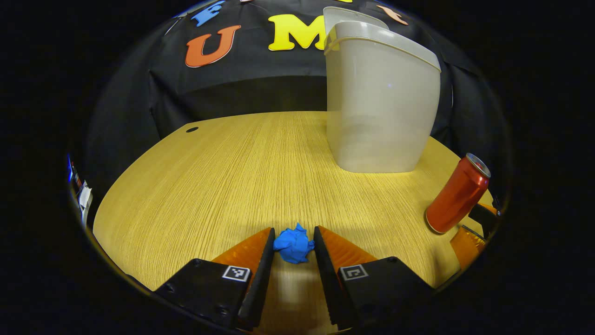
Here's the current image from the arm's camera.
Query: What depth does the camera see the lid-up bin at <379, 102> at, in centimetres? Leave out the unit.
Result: 15.4
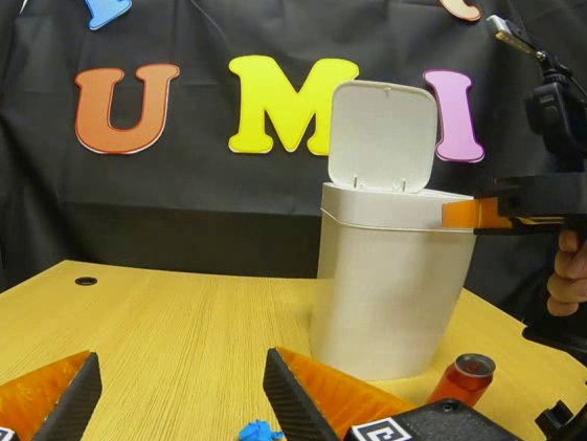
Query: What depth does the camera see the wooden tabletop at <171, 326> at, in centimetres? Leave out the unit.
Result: 49.2
